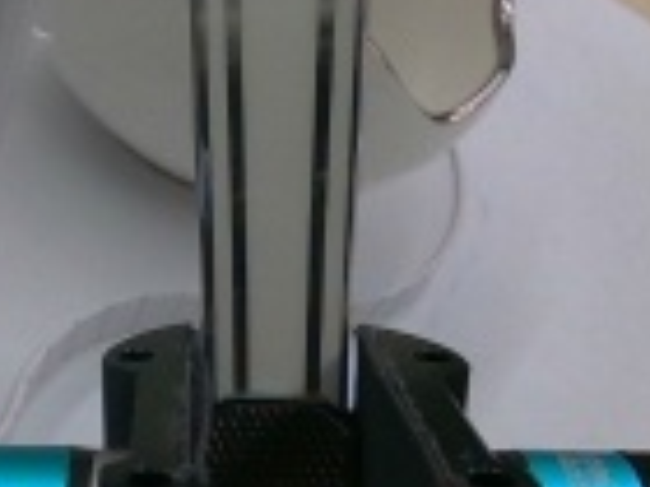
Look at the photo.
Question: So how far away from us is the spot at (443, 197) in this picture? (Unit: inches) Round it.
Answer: 13 inches

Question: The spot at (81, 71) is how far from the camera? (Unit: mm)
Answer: 241 millimetres

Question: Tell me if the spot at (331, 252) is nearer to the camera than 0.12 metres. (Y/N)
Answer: Y

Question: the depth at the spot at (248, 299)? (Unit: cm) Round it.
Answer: 9 centimetres

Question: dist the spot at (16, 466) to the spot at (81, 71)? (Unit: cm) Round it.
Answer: 18 centimetres

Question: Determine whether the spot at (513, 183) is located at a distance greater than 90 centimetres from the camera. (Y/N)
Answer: N

